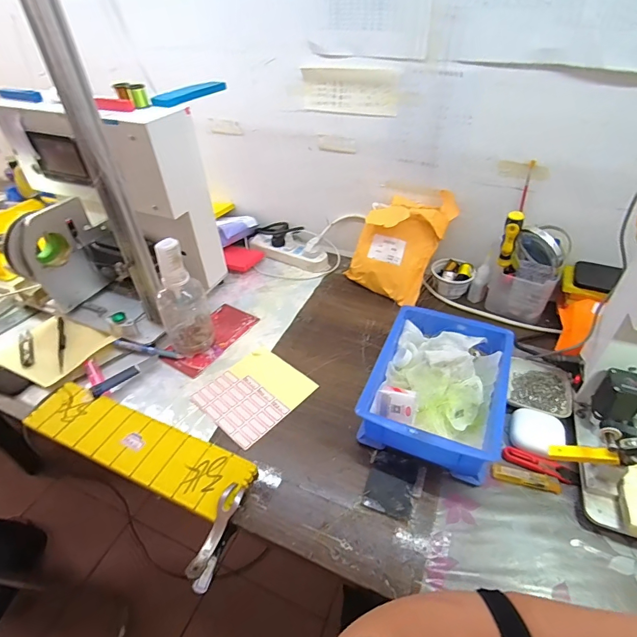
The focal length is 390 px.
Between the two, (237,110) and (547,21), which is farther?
(237,110)

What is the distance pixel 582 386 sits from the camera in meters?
0.540

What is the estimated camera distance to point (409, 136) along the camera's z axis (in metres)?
0.699

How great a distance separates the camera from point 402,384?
1.940 ft

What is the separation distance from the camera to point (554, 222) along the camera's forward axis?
0.681 m

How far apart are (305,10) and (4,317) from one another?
0.804 meters

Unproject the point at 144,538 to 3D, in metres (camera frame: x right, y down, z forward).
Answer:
(-0.445, 0.566, 1.034)

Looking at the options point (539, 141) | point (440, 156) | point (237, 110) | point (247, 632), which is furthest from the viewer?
point (247, 632)

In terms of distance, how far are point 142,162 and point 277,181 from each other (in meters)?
0.330

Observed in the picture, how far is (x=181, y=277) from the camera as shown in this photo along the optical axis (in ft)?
2.049

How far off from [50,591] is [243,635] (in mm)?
468

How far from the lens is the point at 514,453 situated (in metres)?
0.521

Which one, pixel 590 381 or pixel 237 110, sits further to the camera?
pixel 237 110

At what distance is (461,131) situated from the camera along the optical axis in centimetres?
65.7

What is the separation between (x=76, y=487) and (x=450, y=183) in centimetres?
139.0

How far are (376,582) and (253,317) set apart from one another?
0.476 m

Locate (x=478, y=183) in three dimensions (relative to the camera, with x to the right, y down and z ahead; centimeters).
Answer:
(28.8, -24.3, 69.4)

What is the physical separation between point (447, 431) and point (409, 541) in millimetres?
148

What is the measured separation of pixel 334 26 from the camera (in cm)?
65.6

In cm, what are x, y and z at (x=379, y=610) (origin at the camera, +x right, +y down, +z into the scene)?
(4.7, 22.1, 29.9)

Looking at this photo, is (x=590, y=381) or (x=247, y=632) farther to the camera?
(x=247, y=632)

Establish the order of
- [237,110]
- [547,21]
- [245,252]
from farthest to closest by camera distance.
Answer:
[245,252]
[237,110]
[547,21]

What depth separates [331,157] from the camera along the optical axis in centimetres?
79.5
